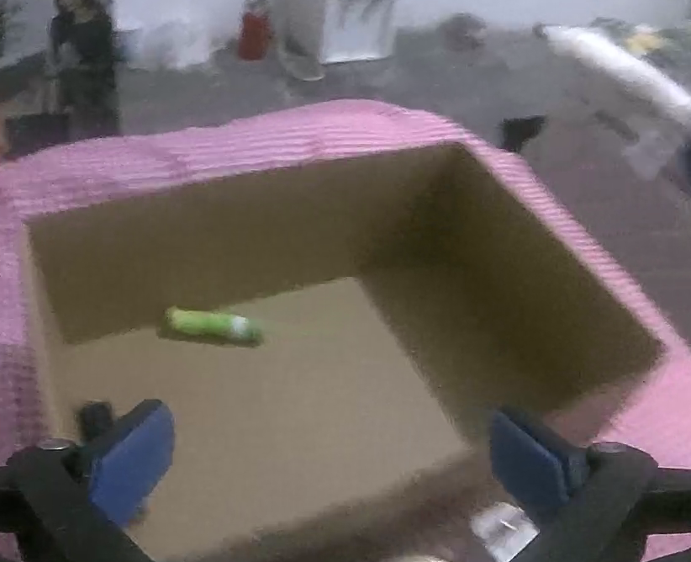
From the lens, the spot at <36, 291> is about 0.297 meters away.
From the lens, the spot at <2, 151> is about 1.073 meters away.
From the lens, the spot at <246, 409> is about 0.383 meters away.
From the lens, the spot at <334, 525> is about 0.245 meters away.
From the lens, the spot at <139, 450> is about 0.116 meters away.
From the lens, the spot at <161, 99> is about 1.535 meters away.
